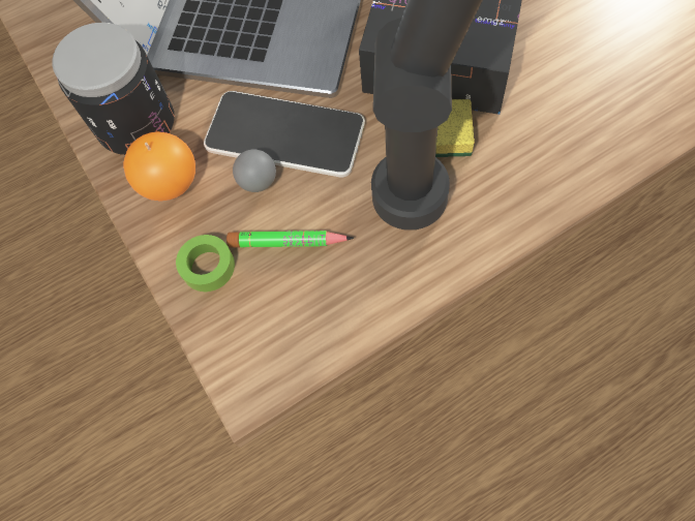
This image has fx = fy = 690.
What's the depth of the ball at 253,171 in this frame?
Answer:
From where the picture was taken, the ball at 253,171 is about 67.3 cm away.
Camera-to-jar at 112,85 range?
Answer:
From the viewpoint of this photo, the jar at 112,85 is 64.0 cm away.
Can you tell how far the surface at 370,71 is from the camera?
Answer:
In this image, the depth of the surface at 370,71 is roughly 71.3 cm.
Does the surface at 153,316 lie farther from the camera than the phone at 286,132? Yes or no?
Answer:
yes
